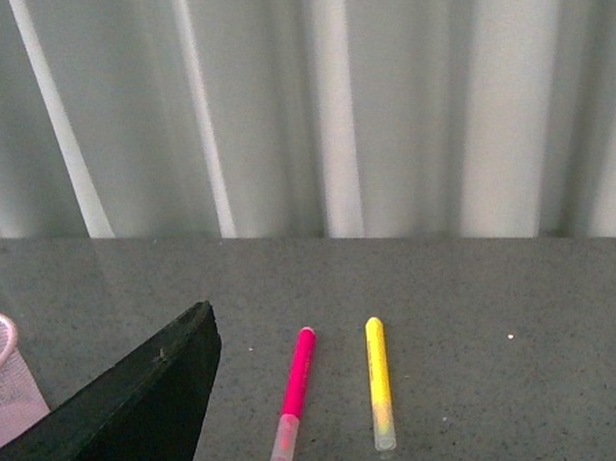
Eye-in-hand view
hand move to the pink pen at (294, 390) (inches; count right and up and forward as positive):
(-3.3, -11.1, 8.9)
